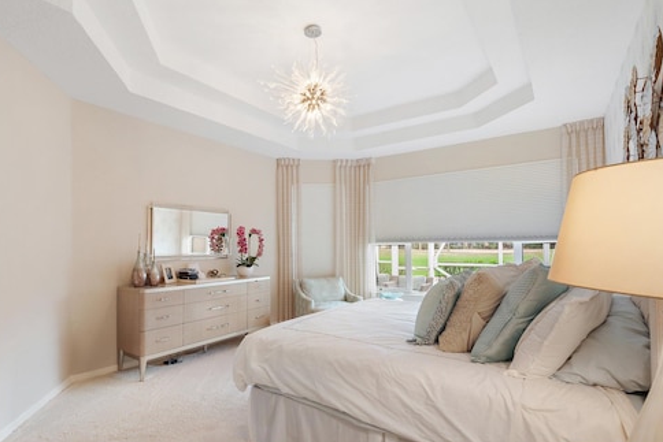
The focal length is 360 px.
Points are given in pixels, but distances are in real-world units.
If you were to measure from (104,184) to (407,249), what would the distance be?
3879 millimetres

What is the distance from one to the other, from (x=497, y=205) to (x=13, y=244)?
4807 millimetres

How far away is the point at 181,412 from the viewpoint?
2499 mm

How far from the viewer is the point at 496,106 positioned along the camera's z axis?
408 cm

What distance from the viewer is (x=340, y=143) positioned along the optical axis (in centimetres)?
512

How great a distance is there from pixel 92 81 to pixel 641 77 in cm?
381

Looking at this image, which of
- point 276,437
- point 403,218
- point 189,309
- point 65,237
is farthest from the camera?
point 403,218

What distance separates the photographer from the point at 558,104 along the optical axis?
12.3ft

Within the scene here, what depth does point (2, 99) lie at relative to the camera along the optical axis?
2166 mm

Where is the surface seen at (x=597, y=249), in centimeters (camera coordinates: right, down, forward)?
(53, 6, 79)

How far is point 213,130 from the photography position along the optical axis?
160 inches

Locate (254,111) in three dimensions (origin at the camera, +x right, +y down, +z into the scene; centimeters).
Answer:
(-92, -125, 414)

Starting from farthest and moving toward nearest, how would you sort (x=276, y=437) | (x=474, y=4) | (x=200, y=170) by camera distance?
(x=200, y=170) → (x=474, y=4) → (x=276, y=437)

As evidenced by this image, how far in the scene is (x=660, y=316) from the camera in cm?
128

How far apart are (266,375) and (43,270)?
2.02 meters

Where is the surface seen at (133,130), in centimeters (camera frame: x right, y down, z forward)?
(-206, -93, 354)

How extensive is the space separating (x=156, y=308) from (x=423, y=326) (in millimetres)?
2432

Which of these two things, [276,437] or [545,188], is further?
[545,188]

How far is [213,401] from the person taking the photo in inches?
107

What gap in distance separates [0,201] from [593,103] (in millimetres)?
4957

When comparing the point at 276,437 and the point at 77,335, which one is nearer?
the point at 276,437

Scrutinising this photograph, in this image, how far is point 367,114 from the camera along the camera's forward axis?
186 inches

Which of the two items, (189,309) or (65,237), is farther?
(189,309)
